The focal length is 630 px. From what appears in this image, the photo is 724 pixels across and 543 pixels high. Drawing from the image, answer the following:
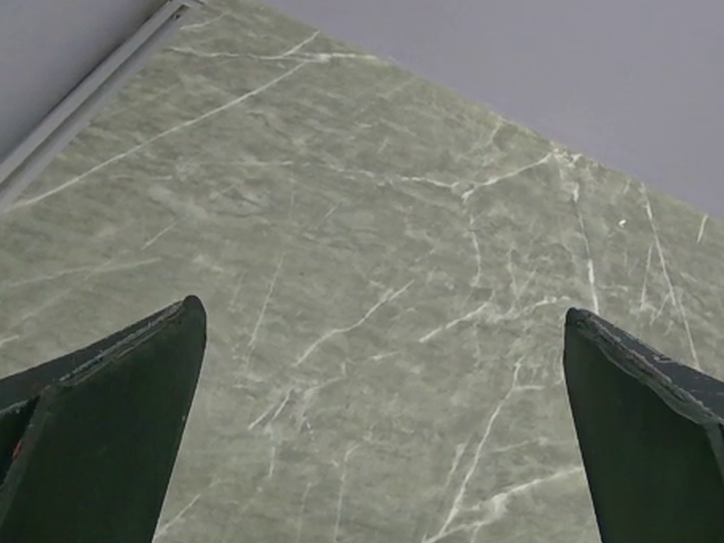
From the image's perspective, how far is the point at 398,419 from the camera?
44.7 centimetres

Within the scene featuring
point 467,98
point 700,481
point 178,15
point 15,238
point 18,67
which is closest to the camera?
point 700,481

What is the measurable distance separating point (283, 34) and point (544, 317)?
1.318 ft

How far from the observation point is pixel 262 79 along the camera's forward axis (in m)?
0.612

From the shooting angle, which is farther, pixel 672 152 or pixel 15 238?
pixel 672 152

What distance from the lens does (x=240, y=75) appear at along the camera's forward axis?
1.986 feet

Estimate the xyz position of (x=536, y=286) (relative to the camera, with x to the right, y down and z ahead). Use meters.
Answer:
(0.160, 0.014, 0.565)

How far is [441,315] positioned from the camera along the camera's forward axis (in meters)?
0.512

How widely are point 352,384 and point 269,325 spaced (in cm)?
7.3

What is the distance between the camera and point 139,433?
4.72 inches

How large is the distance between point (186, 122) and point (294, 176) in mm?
104

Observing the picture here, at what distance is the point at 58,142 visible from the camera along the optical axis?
1.635ft

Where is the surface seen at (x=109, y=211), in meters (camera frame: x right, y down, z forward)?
(-0.185, -0.045, 0.472)

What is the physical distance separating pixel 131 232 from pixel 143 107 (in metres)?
0.135

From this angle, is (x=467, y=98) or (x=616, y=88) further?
(x=467, y=98)

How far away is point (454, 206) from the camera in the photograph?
593mm

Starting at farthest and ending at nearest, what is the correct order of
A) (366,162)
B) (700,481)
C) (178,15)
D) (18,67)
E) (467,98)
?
(467,98) > (178,15) > (366,162) > (18,67) > (700,481)

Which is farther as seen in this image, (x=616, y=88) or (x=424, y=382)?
(x=616, y=88)

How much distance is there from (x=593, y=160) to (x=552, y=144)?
5.6cm

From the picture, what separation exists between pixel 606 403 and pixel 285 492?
1.031 feet

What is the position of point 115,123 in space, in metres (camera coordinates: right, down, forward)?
(-0.201, -0.122, 0.522)

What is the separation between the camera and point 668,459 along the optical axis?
0.087 meters

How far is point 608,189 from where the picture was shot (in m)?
0.693
